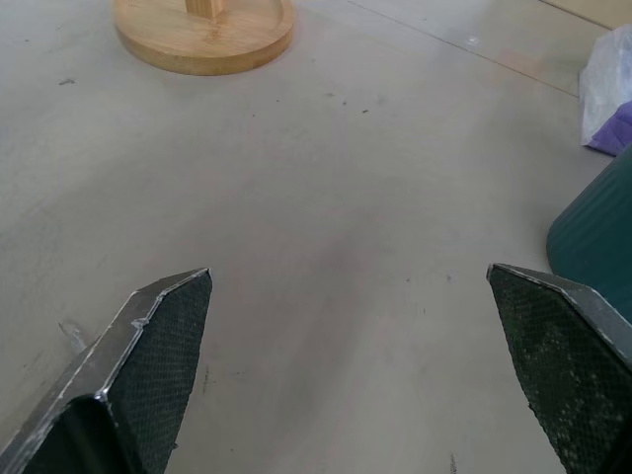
The spot at (246, 61) is how far from the camera? Spell it out. twenty-five centimetres
How far away from the viewer does the spot at (456, 456) sit? Spell it out. thirteen centimetres
Of the spot at (427, 355) and the spot at (21, 122), which sits deeper in the scene? the spot at (21, 122)
Which is farther out, the spot at (479, 252) or the spot at (282, 426)? the spot at (479, 252)
Any idea how far the spot at (354, 365) is from the spot at (479, 252)? Spell it out. nine centimetres
